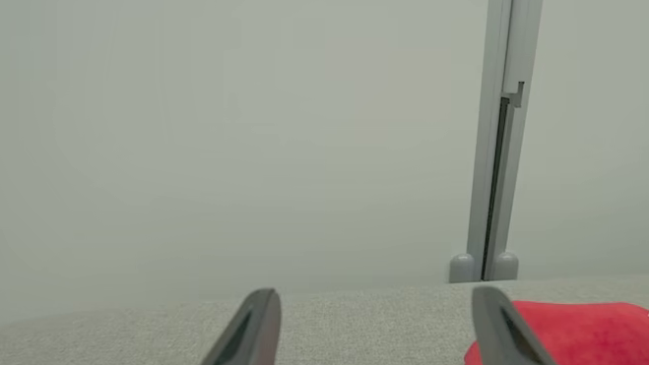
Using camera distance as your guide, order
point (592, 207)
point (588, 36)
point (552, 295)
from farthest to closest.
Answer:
point (592, 207)
point (588, 36)
point (552, 295)

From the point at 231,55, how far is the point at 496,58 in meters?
0.35

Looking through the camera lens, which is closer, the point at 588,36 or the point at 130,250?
the point at 588,36

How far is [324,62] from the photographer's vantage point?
2.209ft

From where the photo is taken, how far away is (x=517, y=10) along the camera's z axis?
25.50 inches

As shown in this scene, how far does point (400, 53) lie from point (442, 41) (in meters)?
0.06

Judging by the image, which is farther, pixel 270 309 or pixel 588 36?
pixel 588 36

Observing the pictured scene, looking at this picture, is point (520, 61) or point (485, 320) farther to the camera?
point (520, 61)

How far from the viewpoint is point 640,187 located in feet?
2.33

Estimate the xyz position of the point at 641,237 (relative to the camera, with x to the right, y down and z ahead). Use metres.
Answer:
(0.523, 0.085, 0.737)

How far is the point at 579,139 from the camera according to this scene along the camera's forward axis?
691 millimetres

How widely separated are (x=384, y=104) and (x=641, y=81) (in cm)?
36.7

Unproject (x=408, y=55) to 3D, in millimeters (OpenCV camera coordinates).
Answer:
(112, -166, 667)

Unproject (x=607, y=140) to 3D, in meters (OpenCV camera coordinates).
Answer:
(0.417, -0.066, 0.689)

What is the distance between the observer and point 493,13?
65.0cm

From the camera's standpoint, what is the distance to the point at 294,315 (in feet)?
1.32

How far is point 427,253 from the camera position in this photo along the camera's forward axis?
760 mm

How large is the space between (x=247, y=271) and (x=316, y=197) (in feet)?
0.54

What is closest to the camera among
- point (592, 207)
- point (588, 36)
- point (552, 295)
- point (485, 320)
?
point (485, 320)

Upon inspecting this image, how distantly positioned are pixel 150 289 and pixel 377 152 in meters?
0.41

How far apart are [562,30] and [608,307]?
51.4cm

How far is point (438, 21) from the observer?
653mm

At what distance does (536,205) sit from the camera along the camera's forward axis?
2.383ft
